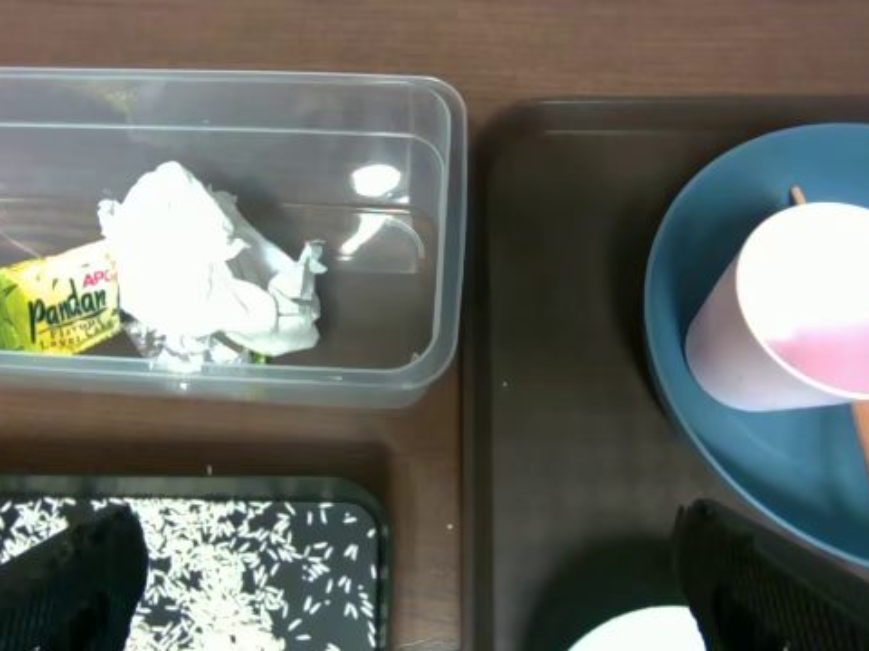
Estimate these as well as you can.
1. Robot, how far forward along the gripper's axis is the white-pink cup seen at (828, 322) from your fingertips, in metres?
0.16 m.
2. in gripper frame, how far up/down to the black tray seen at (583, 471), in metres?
Move the gripper 0.11 m down.
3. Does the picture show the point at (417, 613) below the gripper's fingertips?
Yes.
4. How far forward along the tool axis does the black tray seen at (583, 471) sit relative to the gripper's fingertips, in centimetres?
I'd say 15 cm.
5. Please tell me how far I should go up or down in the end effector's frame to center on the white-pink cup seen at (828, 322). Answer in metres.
It's 0.04 m down.
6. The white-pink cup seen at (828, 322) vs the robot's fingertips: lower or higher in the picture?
In the picture, the white-pink cup seen at (828, 322) appears higher than the robot's fingertips.
